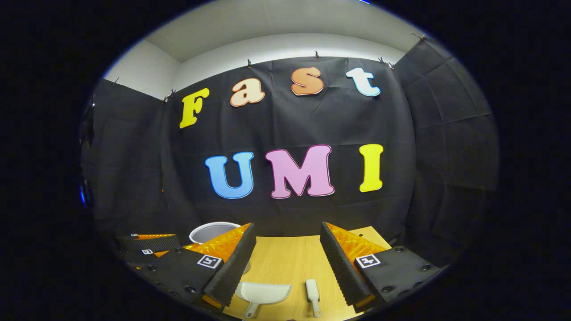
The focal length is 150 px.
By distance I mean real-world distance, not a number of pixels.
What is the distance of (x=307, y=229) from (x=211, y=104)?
0.96 m

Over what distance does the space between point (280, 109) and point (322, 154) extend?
11.91 inches

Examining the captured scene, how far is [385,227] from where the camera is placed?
25.57 inches

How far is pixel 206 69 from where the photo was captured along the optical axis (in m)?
0.63

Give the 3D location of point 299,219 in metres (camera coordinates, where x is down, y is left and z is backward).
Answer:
(0.333, -0.073, -0.708)

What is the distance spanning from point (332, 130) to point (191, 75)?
3.212ft

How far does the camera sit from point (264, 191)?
709 millimetres

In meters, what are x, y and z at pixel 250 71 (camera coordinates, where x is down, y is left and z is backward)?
(-0.578, 0.197, -0.607)

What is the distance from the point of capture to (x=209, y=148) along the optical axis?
0.69 meters

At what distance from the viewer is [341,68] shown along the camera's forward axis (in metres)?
0.54

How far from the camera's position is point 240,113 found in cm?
65.6

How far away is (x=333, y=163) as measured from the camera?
632 mm

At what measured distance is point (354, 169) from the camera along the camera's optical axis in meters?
0.62

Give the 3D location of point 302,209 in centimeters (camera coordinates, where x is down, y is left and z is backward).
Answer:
(26.3, -8.4, -69.5)

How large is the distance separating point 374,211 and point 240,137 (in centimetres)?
85.0

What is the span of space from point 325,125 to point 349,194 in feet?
1.31

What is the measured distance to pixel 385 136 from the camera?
57.1cm

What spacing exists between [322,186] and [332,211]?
17.5cm
